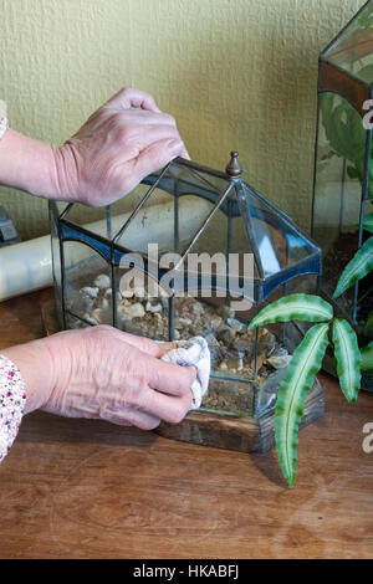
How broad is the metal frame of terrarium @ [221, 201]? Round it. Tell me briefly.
About 9 inches across.
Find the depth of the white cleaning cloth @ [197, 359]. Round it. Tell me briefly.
Roughly 40 inches.
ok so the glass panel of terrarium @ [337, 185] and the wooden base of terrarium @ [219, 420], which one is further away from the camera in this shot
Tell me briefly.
Probably the glass panel of terrarium.
